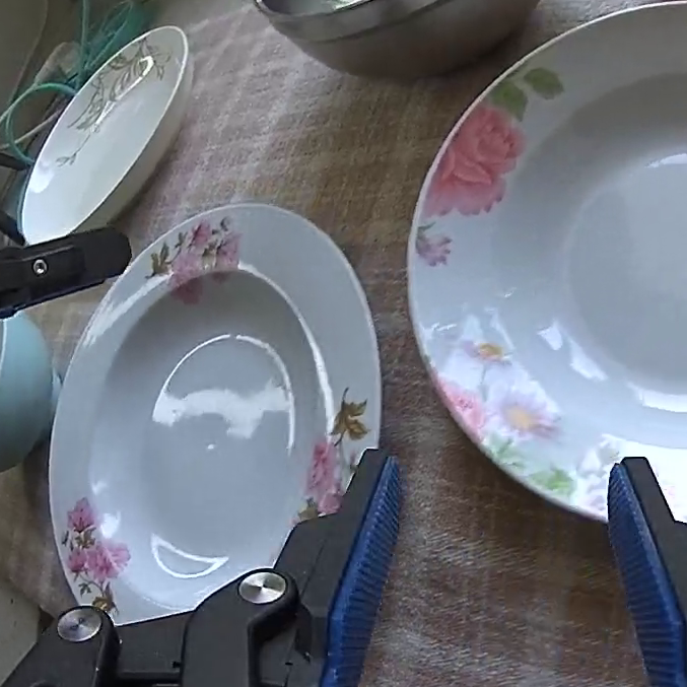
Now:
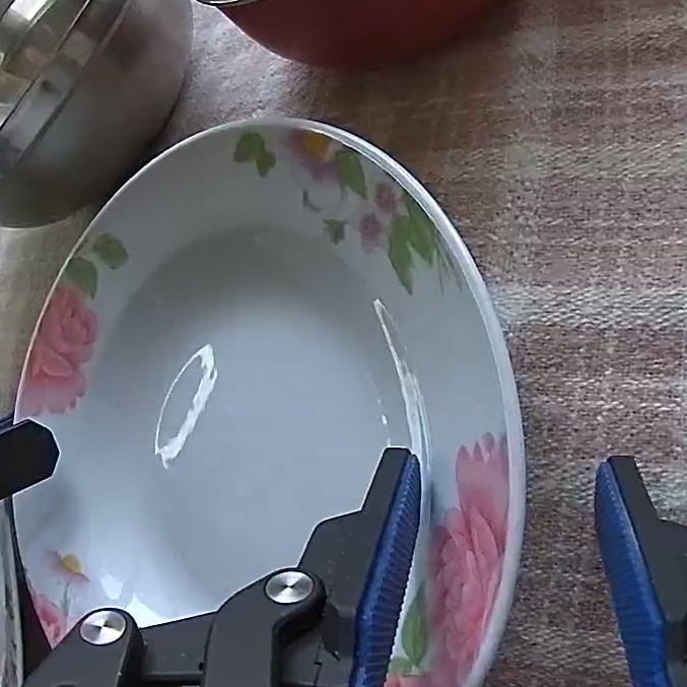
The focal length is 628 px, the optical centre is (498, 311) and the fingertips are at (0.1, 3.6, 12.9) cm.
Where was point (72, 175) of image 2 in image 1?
[448, 47]
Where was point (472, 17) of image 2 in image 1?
out of view
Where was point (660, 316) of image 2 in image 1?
out of view
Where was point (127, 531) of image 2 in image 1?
[549, 322]
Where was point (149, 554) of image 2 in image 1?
[576, 341]
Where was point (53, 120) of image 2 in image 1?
out of view
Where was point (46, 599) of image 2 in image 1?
[458, 386]
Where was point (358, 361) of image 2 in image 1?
out of view
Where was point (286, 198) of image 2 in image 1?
out of view
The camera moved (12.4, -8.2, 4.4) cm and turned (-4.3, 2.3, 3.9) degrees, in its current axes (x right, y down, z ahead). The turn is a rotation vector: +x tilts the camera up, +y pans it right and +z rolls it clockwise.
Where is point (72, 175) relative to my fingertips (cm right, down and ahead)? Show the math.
Same point in image 1: (448, 47)
Lens distortion: too large to triangulate
Depth ≈ 17.9 cm
Right of the camera ≈ -14.9 cm
Down from the camera ≈ -4.8 cm
Offset = (right, down, depth) − fingertips = (-14.9, -4.8, 17.9) − (0.1, 3.6, 12.9) = (-15.0, -8.4, 5.0) cm
Would the fingertips close on that exact spot? no
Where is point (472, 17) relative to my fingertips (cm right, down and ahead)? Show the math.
Same point in image 1: out of view, so can't triangulate
Depth ≈ 16.5 cm
Right of the camera ≈ -0.8 cm
Down from the camera ≈ -8.4 cm
Offset = (right, down, depth) − fingertips = (-0.8, -8.4, 16.5) − (0.1, 3.6, 12.9) = (-0.9, -12.0, 3.6) cm
Would the fingertips close on that exact spot? no
